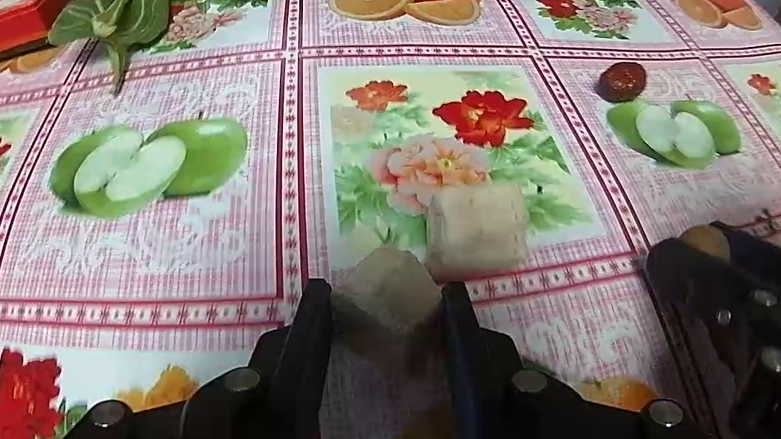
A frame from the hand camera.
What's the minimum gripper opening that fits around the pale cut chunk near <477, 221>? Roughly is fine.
Roughly 3 cm
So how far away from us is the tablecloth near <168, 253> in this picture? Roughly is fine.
Roughly 14 cm
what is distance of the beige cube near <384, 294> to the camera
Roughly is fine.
Roughly 11 cm
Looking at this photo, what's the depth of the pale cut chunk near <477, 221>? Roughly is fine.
Roughly 12 cm
